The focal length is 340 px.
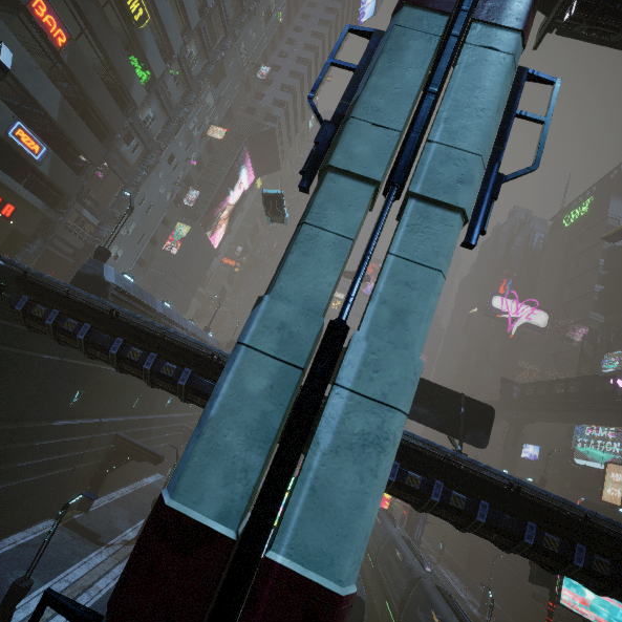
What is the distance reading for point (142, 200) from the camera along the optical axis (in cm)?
3452

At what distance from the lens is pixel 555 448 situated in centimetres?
6218

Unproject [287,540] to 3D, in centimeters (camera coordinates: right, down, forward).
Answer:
(-23, 226, 338)

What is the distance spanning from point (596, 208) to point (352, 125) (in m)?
98.7

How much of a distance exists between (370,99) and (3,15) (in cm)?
2401

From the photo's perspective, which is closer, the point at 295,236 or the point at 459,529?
the point at 295,236

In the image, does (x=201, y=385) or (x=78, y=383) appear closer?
(x=201, y=385)

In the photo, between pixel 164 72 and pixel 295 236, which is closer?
pixel 295 236

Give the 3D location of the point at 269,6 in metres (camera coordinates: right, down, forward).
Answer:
(-5.49, -39.62, 42.35)

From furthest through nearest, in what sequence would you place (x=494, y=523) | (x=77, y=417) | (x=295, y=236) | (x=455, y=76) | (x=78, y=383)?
(x=77, y=417), (x=78, y=383), (x=494, y=523), (x=455, y=76), (x=295, y=236)

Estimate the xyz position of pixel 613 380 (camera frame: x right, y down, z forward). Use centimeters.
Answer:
(3198, 728, 3674)

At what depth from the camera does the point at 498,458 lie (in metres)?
77.8

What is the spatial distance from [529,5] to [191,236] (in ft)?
141

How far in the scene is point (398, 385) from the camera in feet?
12.4

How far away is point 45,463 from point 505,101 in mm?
23282

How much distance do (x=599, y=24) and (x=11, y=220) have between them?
3309 cm

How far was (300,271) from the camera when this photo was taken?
420cm

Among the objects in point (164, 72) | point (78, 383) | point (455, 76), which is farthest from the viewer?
point (164, 72)

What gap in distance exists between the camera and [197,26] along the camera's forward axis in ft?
95.9

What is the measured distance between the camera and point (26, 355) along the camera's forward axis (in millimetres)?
13555

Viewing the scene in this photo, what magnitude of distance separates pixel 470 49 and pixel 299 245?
4214 millimetres

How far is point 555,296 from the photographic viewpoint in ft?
262

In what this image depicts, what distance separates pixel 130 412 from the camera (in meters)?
23.8
